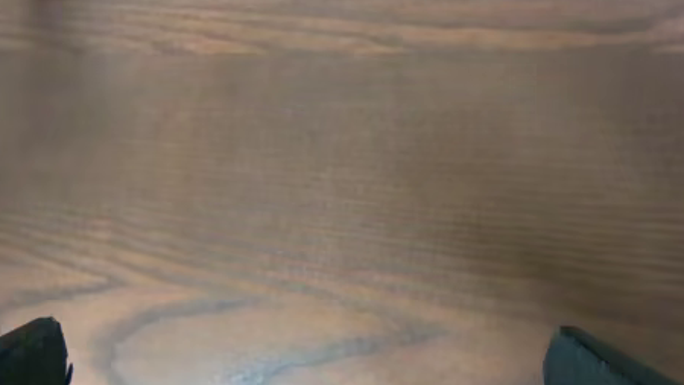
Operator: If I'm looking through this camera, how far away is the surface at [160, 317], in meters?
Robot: 0.293
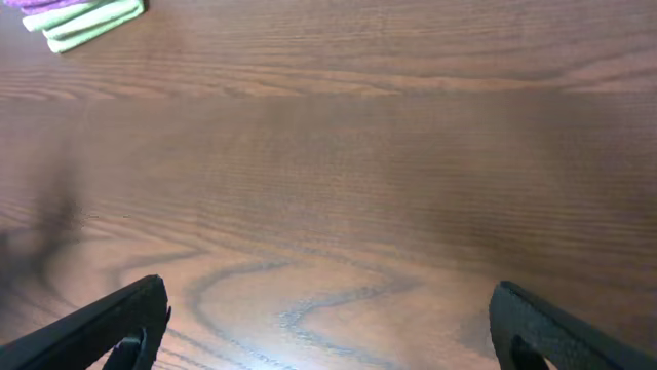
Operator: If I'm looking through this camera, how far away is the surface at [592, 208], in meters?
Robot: 0.248
